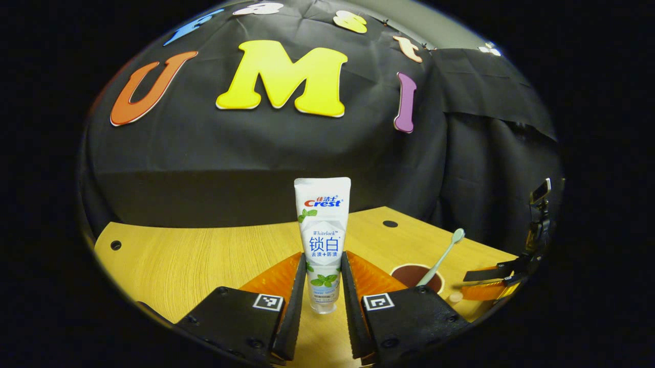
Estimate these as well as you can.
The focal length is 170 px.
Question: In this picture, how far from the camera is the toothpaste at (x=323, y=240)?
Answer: Roughly 12 centimetres

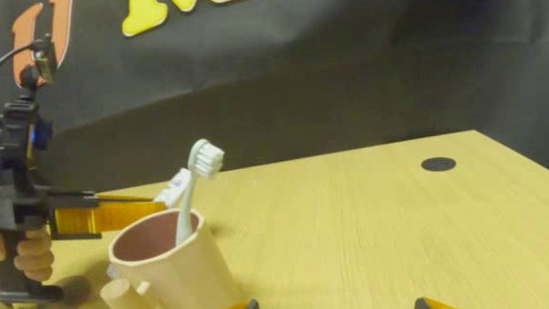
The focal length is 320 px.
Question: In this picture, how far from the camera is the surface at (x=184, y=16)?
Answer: Roughly 53 centimetres

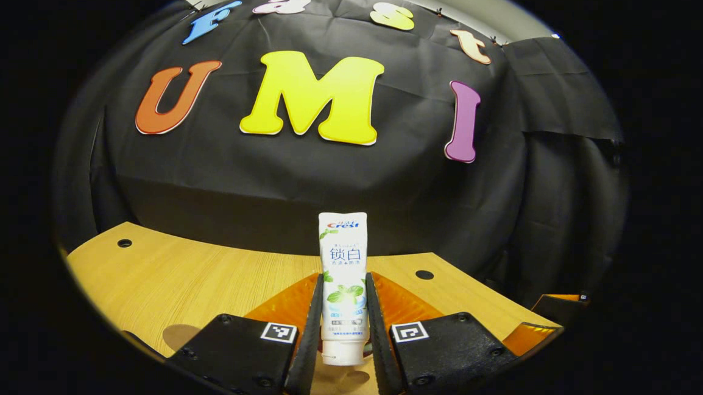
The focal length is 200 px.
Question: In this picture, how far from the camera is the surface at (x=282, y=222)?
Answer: Roughly 45 centimetres

